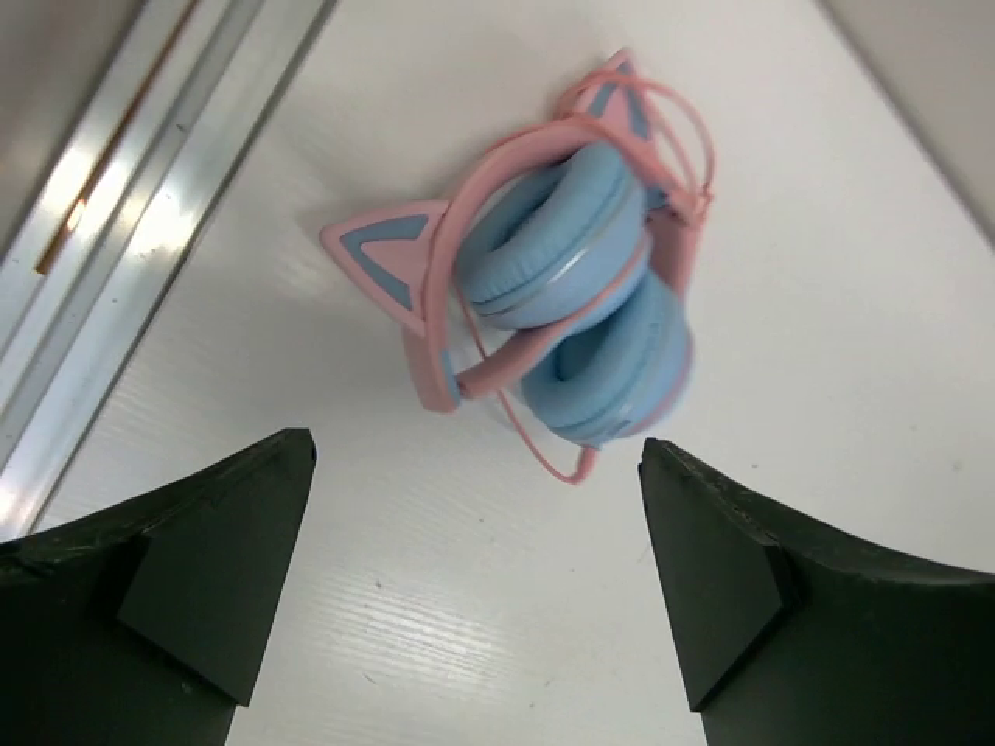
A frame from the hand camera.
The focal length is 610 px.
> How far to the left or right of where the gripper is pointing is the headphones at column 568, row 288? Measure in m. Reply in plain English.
I need to move sideways to line up with the headphones at column 568, row 288, and the move is 0.032 m right.
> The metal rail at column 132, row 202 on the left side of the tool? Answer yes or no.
Yes.
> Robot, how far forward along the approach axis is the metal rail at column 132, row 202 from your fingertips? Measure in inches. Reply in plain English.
For the fingertips to be even with the metal rail at column 132, row 202, the arm must advance 5.0 in.
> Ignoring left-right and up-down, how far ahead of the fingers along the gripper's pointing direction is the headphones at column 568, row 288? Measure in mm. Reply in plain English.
Only counting the approach direction, the headphones at column 568, row 288 is forward of the fingertip plane by 95 mm.
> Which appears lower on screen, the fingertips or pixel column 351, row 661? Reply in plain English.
In the picture, pixel column 351, row 661 appears lower than the fingertips.
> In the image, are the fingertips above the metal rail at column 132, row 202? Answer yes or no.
No.
